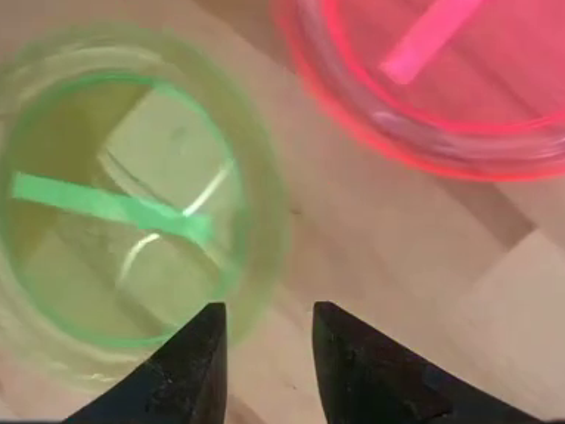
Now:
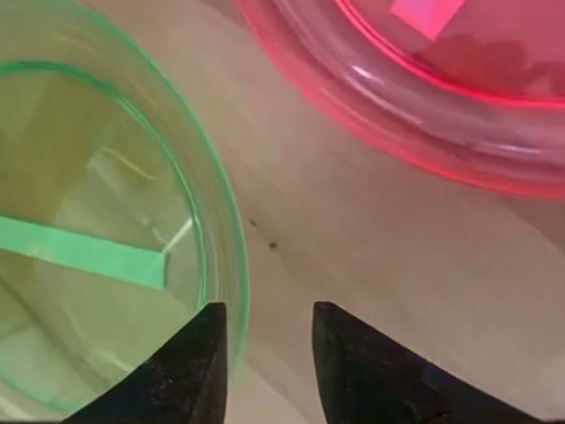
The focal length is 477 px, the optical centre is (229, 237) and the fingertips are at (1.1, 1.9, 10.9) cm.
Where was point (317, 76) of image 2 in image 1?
[337, 102]
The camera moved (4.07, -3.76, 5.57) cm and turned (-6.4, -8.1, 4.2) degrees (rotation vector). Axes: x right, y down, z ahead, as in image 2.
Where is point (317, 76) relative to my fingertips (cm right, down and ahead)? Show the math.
In image 1: (337, 102)
Lens distortion: small
With the camera's turn undone = (337, 102) rotated by (6.4, 8.1, -4.2) degrees = (404, 24)
Disparity in x = 404 - 317 = 87 px
Pixels from centre = 404 - 229 = 175 px
Depth = (focal length × move right - pixels from centre × move ahead) / disparity = (477 × 4.07 - 175 × 5.57) / 87 = (1941.39 - 974.75) / 87 = 966.64 / 87 = 11.1 cm
Right of the camera = (x - centre x) × depth / focal length = (317 - 229) × 11.1 / 477 = 2.0 cm
Down from the camera = (y - centre y) × depth / focal length = (76 - 237) × 11.1 / 477 = -3.7 cm
From the fingertips = (right, down, depth) - fingertips = (2.0, -3.7, 11.1) - (1.1, 1.9, 10.9) = (0.9, -5.6, 0.2) cm
Between the fingers? no
